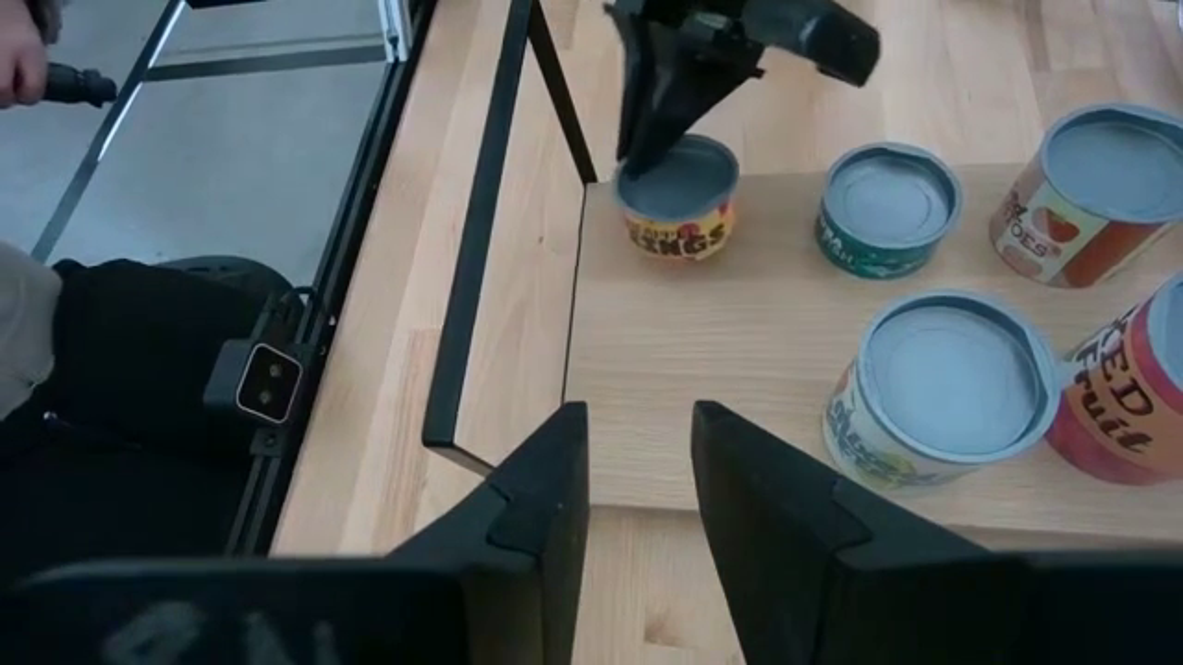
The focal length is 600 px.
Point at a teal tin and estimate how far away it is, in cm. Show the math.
Position in the image: (888, 207)
Edge pixels: (820, 198), (953, 224)
Apparent size = √((953 - 820)² + (224 - 198)²) = 136 px
True size ≈ 6.3 cm
Distance from the camera = focal length × true size / apparent size = 600 × 6.3 / 136 = 27.8 cm
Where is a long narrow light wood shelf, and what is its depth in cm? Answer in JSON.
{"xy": [740, 390], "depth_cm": 30.8}
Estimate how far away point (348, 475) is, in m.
0.379
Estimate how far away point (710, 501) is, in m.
0.094
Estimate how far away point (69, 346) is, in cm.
47.9
